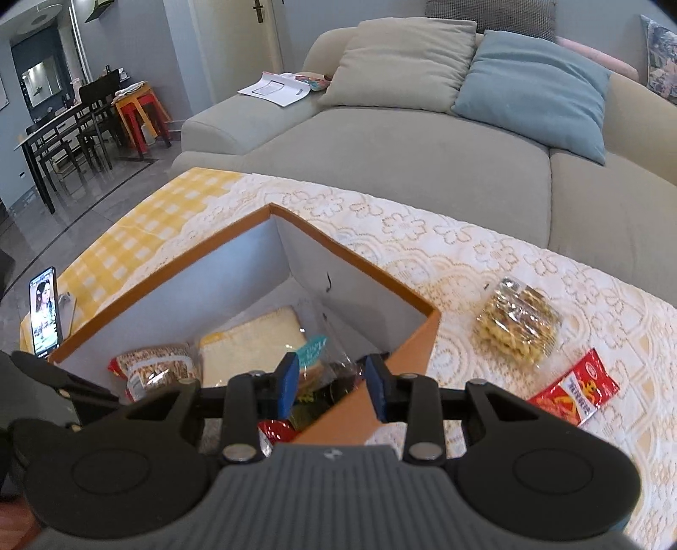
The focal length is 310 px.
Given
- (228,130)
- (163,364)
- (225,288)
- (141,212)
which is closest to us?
(163,364)

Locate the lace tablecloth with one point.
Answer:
(423,228)

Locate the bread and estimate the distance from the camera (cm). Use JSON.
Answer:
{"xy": [254, 343], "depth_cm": 29.0}

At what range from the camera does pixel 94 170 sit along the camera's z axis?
2.328 m

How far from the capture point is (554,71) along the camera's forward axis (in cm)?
55.6

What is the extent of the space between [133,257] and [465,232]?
55.0 cm

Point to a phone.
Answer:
[42,309]

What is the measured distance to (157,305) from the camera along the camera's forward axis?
0.919 feet

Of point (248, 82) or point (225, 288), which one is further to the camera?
point (248, 82)

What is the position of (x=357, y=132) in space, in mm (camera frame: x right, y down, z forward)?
(57, -369, 700)

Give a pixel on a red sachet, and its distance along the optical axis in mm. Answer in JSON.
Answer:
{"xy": [577, 386], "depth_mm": 238}

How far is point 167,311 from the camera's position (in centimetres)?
29.2

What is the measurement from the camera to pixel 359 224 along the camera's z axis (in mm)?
458

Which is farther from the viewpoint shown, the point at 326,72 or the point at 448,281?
the point at 326,72

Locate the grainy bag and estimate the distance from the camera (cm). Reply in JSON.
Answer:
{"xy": [154, 365], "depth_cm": 25.7}

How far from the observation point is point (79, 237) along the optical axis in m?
1.456

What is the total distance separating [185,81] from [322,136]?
1.834 metres

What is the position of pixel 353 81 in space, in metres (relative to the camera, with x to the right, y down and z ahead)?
(0.060, -0.618, 0.814)

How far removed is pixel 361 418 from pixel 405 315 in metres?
0.083

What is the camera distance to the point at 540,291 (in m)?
0.337

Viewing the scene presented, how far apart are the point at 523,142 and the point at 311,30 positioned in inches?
45.44

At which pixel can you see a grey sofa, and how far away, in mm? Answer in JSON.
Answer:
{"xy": [381, 147], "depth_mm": 631}

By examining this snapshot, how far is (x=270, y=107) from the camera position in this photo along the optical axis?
2.756ft
